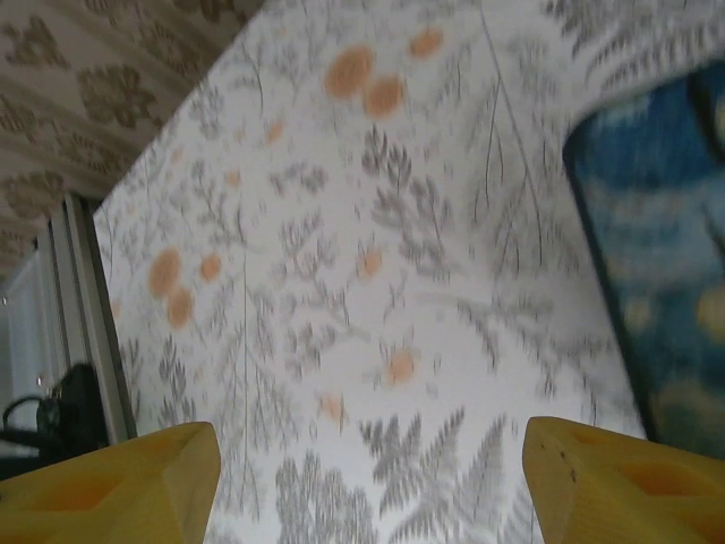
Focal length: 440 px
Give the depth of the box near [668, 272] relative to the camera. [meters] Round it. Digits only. 0.10
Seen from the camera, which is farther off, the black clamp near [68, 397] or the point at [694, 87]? black clamp near [68, 397]
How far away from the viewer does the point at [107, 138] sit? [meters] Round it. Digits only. 0.46
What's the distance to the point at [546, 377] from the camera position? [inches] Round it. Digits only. 7
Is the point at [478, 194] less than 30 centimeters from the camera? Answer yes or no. Yes.
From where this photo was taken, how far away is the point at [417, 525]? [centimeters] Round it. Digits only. 19
